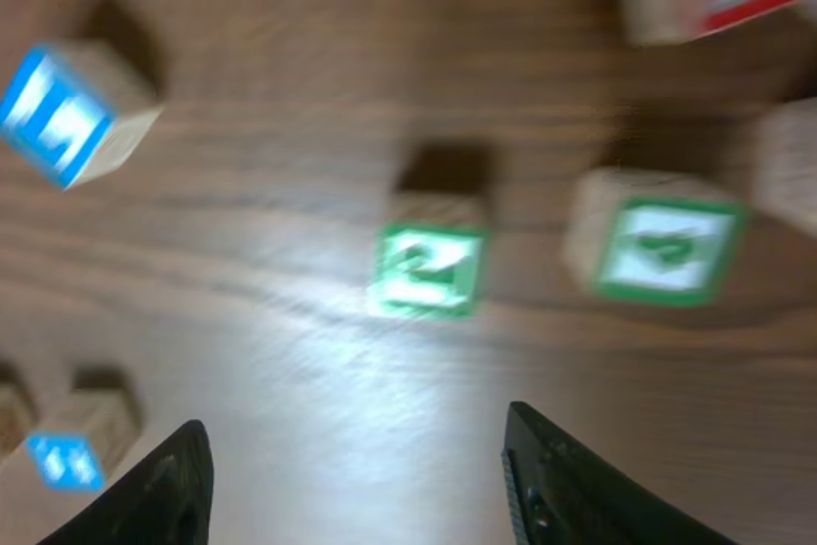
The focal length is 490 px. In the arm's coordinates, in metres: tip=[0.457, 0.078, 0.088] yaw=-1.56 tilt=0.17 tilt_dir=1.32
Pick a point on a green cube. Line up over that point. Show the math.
Green cube: pixel (430, 256)
Where the gripper would land: (378, 305)
Gap right in the image ≈ 0.015 m
Gap up in the image ≈ 0.017 m
Image right, in the arm's axes = (cos(yaw), sin(yaw)) = (cos(-1.56), sin(-1.56)) = (0.011, -1.000)
Image up, in the arm's axes = (-sin(yaw), cos(yaw)) = (1.000, 0.011)
Move = gap right × image right + gap up × image up = 0.015 × (0.011, -1.000) + 0.017 × (1.000, 0.011) = (0.017, -0.015) m
Target = tip + move = (0.457, 0.078) + (0.017, -0.015) = (0.474, 0.063) m
Length of the move = √(0.017² + (-0.015)²) = 0.023 m
Lined up before moving (within 0.02 m)? 0.023 ≥ 0.02, so no
